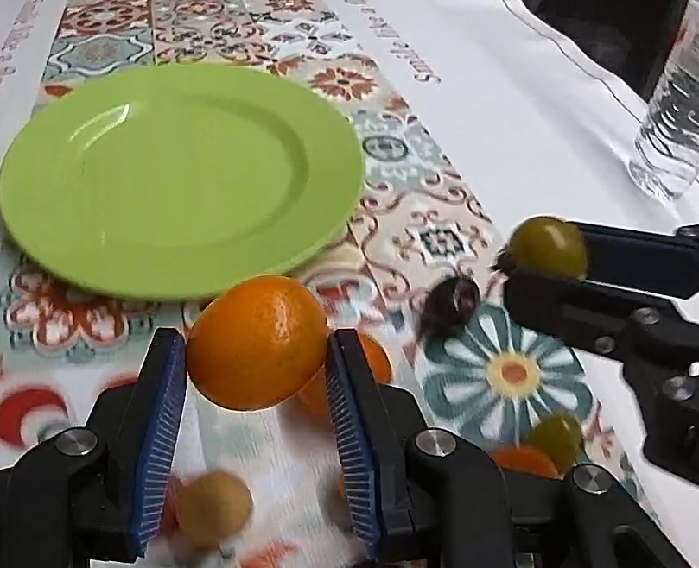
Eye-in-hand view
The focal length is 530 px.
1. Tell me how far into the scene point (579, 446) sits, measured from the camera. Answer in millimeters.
210 millimetres
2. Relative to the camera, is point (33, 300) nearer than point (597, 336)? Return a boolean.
false
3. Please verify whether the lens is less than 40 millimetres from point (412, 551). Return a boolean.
false
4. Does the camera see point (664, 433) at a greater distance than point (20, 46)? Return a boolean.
false
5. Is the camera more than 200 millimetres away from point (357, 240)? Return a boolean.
true
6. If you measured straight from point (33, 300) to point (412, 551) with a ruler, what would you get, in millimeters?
235 millimetres
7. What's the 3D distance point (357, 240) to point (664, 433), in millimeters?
220 millimetres
